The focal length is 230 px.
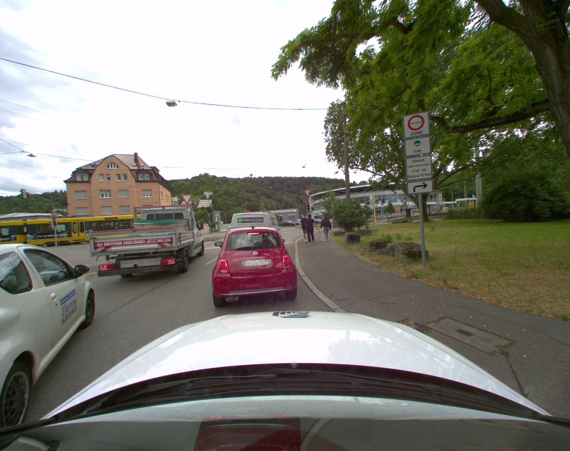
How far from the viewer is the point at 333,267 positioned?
275 inches

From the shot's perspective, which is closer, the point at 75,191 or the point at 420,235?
the point at 420,235

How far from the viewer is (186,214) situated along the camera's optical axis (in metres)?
9.14

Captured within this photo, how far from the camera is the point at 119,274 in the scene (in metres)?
6.30

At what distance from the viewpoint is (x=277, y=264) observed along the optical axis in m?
4.25

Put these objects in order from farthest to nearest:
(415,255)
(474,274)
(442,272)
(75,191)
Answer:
(75,191) → (415,255) → (442,272) → (474,274)

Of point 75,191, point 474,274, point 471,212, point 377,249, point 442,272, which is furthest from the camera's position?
point 75,191

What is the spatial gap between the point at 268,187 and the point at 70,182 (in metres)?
37.4

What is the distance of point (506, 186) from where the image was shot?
19.6 m

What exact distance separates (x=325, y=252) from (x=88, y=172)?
176 feet

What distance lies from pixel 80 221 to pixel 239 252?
35.1 meters

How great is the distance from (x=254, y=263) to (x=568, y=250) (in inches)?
326

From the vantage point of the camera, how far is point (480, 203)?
75.5ft

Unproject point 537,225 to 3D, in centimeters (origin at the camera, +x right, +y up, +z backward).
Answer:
(1485, 1, -1312)

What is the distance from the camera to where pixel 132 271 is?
21.0 feet

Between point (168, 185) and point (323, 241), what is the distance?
187ft

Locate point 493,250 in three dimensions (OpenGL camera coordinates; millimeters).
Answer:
(6212, -747, -6665)

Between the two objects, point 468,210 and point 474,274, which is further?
point 468,210

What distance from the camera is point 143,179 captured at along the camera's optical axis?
154 ft

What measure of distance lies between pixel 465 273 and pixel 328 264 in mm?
3490

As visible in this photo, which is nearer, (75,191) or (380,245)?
(380,245)

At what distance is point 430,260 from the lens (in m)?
6.31

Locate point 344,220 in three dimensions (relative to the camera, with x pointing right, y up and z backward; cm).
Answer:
(467, 40, -1777)
